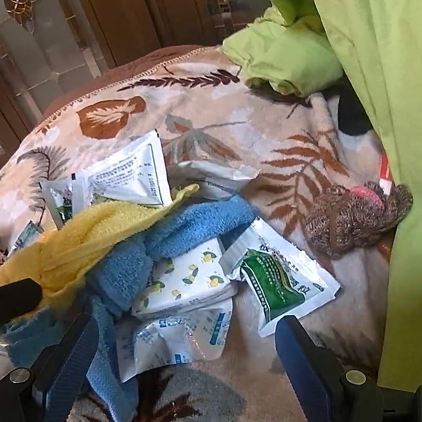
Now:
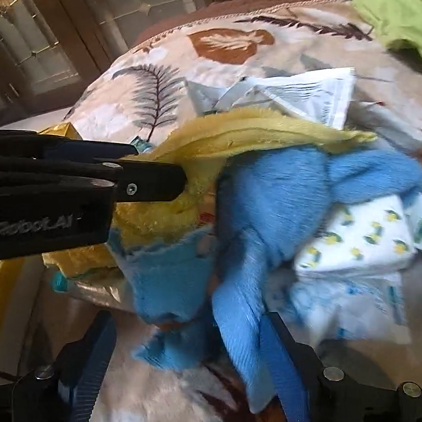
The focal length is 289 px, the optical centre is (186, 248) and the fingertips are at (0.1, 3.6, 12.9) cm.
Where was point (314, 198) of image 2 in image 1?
[137, 265]
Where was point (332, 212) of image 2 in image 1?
[158, 265]
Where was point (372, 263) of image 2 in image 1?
[190, 299]
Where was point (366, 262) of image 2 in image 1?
[184, 299]
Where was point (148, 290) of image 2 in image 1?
[18, 356]
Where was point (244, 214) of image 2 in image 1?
[90, 286]
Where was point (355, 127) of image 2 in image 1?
[188, 183]
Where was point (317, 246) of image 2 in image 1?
[146, 294]
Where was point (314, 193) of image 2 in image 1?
[137, 262]
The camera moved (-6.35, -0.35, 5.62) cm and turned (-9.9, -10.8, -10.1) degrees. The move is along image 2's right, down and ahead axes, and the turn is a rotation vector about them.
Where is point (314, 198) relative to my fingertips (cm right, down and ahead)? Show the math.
Match in image 1: (137, 265)
Lens distortion: too large to triangulate
Depth by eye ≈ 12.6 cm
Right of the camera ≈ 6.1 cm
Down from the camera ≈ -2.4 cm
Offset = (right, down, depth) - fingertips = (6.1, -2.4, 12.6) - (0.1, 3.6, 12.9) = (6.0, -6.0, -0.3) cm
Would the fingertips close on that exact spot? no
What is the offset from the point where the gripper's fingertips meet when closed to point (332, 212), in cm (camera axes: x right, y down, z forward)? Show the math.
Match in image 1: (158, 265)
Lens distortion: too large to triangulate
Depth by eye ≈ 14.9 cm
Right of the camera ≈ 8.3 cm
Down from the camera ≈ -2.1 cm
Offset = (right, down, depth) - fingertips = (8.3, -2.1, 14.9) - (0.1, 3.6, 12.9) = (8.2, -5.7, 2.0) cm
Would the fingertips close on that exact spot? no
